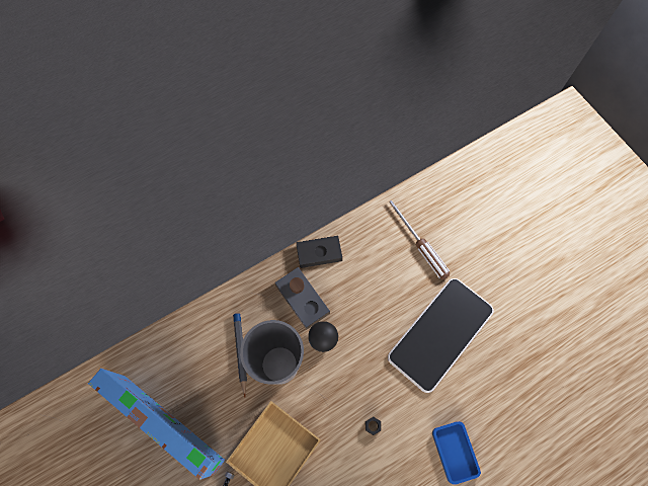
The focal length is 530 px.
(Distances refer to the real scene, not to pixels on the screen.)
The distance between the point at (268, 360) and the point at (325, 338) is 9cm.
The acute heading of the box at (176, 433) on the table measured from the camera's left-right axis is 36 deg.
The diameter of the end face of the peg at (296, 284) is 2cm.
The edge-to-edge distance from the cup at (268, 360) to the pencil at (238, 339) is 2cm.
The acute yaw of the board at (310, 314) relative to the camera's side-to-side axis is 55 deg.
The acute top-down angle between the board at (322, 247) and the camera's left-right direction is 10 deg.
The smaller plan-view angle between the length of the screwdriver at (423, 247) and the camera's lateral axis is 58 deg.
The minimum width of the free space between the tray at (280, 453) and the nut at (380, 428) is 6cm.
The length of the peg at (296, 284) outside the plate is 1cm.
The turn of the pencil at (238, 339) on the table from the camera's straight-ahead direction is 9 deg.
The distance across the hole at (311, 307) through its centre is 2cm.
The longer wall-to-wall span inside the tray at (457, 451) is 6cm.
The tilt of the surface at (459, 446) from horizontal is 0 deg.
